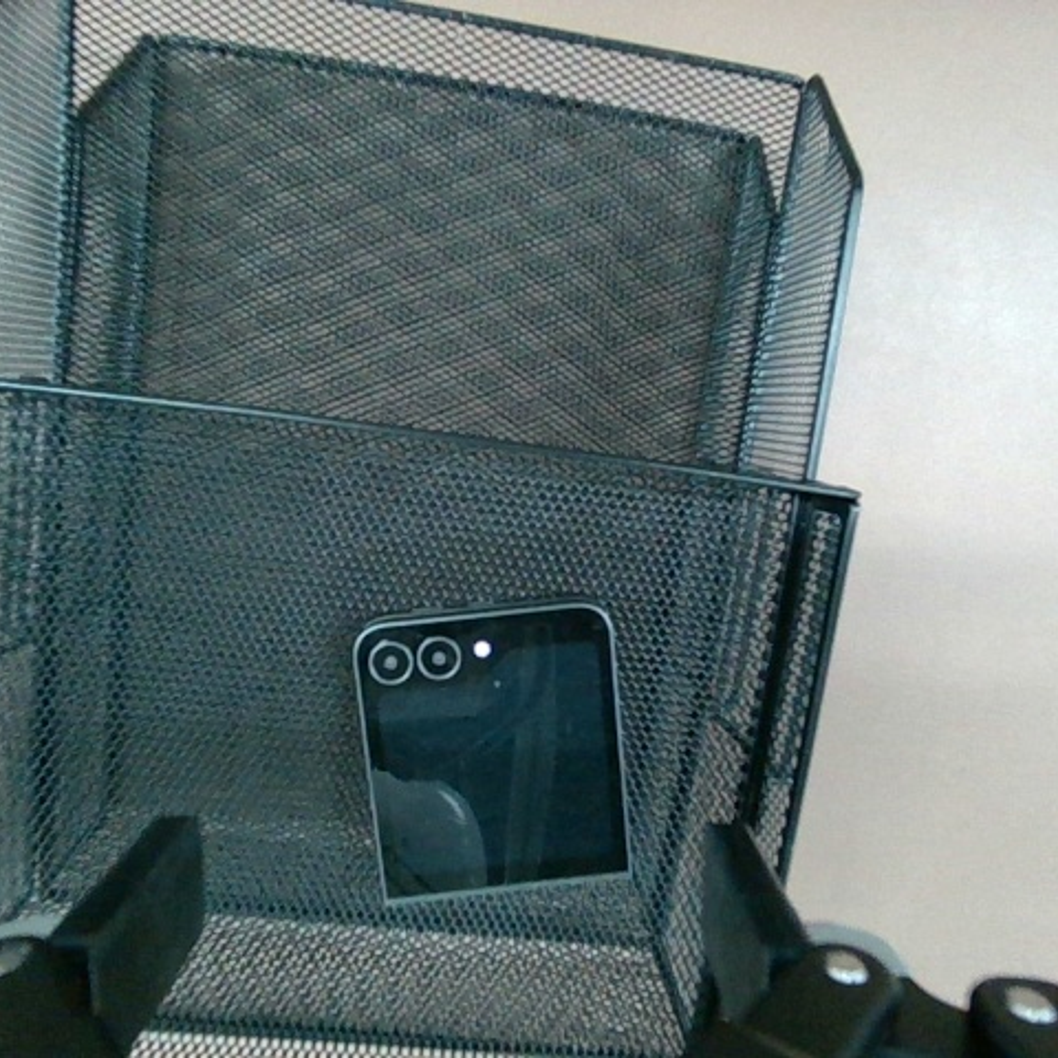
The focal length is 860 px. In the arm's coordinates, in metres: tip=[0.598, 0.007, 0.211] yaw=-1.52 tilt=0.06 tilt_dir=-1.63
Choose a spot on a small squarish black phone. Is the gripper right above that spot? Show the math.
Small squarish black phone: at (494, 752)
Going straight down, the gripper lands at: (459, 718)
Gap right in the image ≈ 0.009 m
Gap up in the image ≈ -0.010 m
Image right, in the arm's axes = (cos(yaw), sin(yaw)) = (cos(-1.52), sin(-1.52)) = (0.051, -0.999)
Image up, in the arm's axes = (-sin(yaw), cos(yaw)) = (0.999, 0.051)
Move = gap right × image right + gap up × image up = 0.009 × (0.051, -0.999) + (-0.010) × (0.999, 0.051) = (-0.010, -0.010) m
Target = tip + move = (0.598, 0.007) + (-0.010, -0.010) = (0.588, -0.003) m
Length of the move = √((-0.010)² + (-0.010)²) = 0.014 m
Lined up (within 0.02 m)? 0.014 < 0.02, so yes
